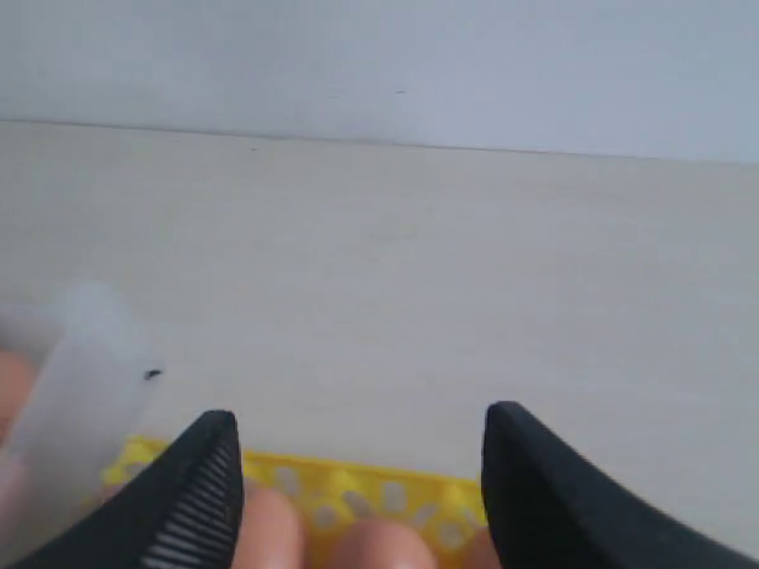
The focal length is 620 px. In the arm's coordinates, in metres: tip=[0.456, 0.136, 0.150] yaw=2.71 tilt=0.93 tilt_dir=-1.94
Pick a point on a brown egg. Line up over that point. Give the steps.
Brown egg: pixel (384, 565)
Going straight down, the gripper lands at: (375, 551)
Error right in the picture ≈ 0.002 m
Error up in the picture ≈ -0.005 m
Picture right, in the arm's axes = (cos(yaw), sin(yaw)) = (cos(2.71), sin(2.71)) = (-0.908, 0.418)
Picture up, in the arm's axes = (-sin(yaw), cos(yaw)) = (-0.418, -0.908)
Move = error right × picture right + error up × picture up = 0.002 × (-0.908, 0.418) + (-0.005) × (-0.418, -0.908) = (0.000, 0.005) m
Goal = tip + move = (0.456, 0.136) + (0.000, 0.005) = (0.456, 0.141) m
Length of the move = √(0.000² + 0.005²) = 0.005 m
Lined up to begin with (within 0.02 m)? 0.005 < 0.02, so yes
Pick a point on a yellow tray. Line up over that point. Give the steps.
Yellow tray: pixel (336, 493)
Going straight down, the gripper lands at: (375, 551)
Error right in the picture ≈ -0.017 m
Error up in the picture ≈ 0.031 m
Picture right, in the arm's axes = (cos(yaw), sin(yaw)) = (cos(2.71), sin(2.71)) = (-0.908, 0.418)
Picture up, in the arm's axes = (-sin(yaw), cos(yaw)) = (-0.418, -0.908)
Move = error right × picture right + error up × picture up = -0.017 × (-0.908, 0.418) + 0.031 × (-0.418, -0.908) = (0.002, -0.035) m
Goal = tip + move = (0.456, 0.136) + (0.002, -0.035) = (0.458, 0.101) m
Length of the move = √(0.002² + (-0.035)²) = 0.035 m
Lined up to begin with (within 0.02 m)? 0.035 ≥ 0.02, so no
